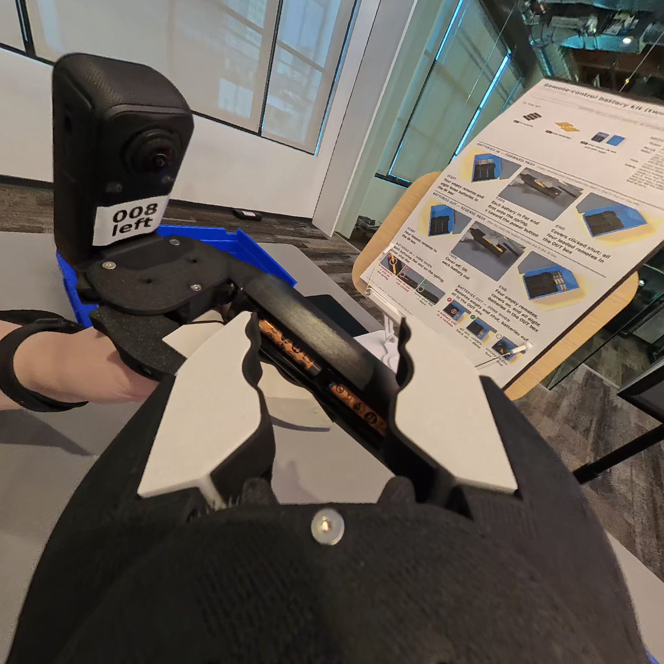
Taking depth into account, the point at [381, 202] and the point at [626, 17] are 2.8 m apart.
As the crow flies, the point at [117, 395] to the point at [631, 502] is 2.6 m.
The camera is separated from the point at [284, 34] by 2.4 m.
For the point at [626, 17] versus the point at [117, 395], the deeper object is the point at [626, 17].
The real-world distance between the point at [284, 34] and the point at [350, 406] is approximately 3.5 m.
